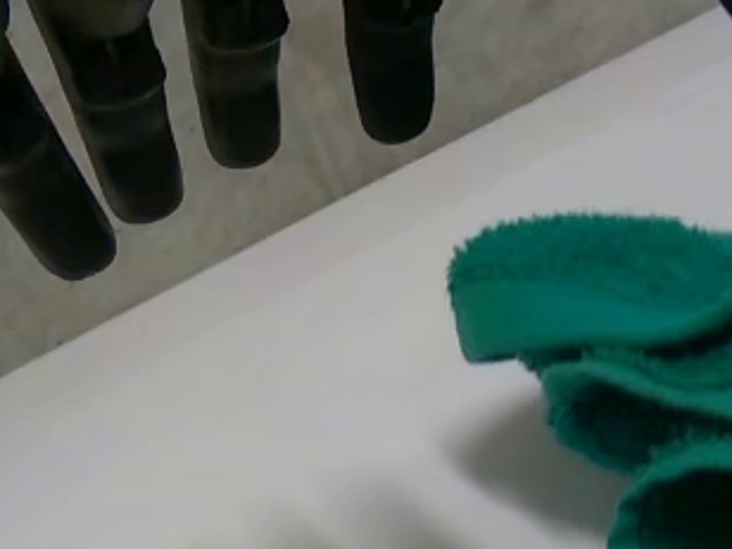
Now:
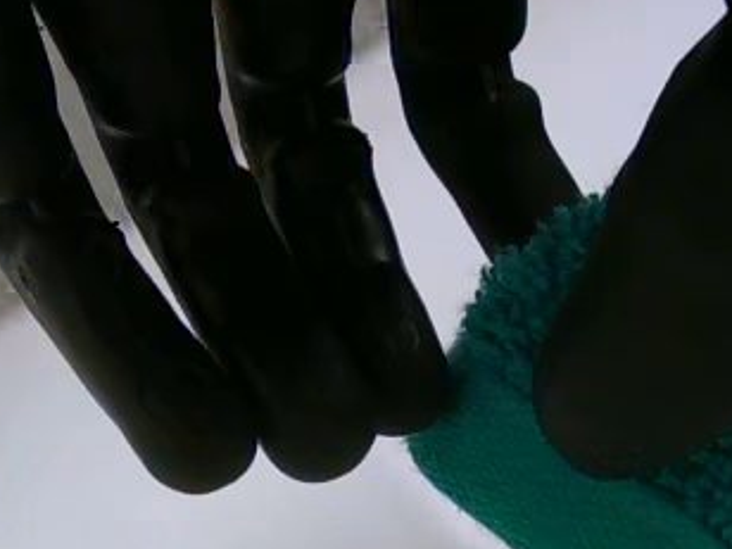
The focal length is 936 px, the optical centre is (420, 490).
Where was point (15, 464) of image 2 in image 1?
out of view
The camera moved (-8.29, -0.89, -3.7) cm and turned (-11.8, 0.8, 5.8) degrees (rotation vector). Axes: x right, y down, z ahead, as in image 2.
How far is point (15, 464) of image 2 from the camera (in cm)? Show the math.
Same point in image 1: out of view, so can't triangulate
Depth by eye ≈ 48.1 cm
